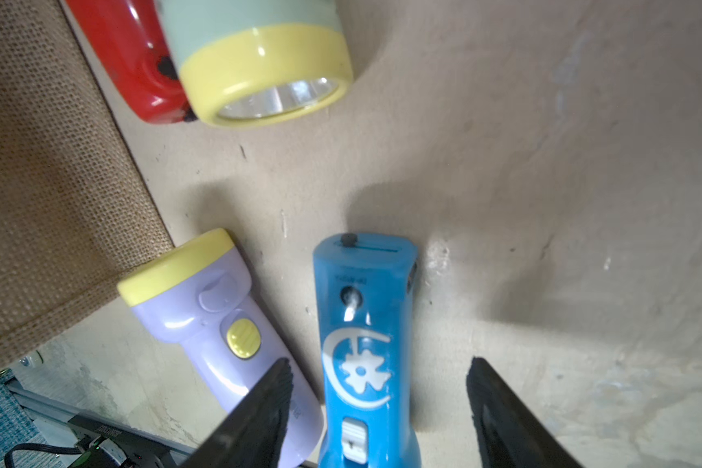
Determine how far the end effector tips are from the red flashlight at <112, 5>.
About 13.6 centimetres

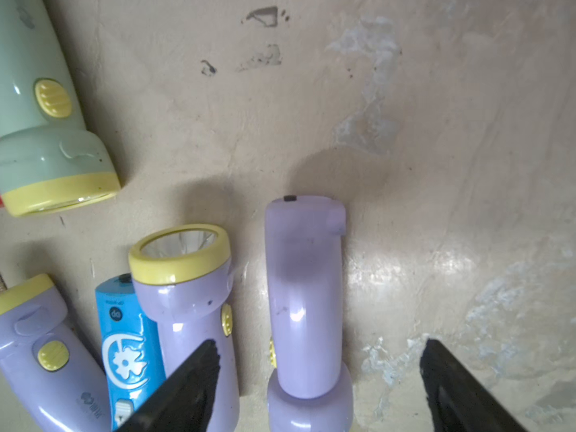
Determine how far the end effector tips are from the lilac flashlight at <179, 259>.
About 7.4 centimetres

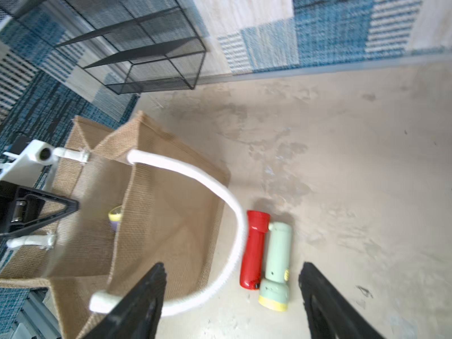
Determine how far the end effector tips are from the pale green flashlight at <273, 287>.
About 23.6 centimetres

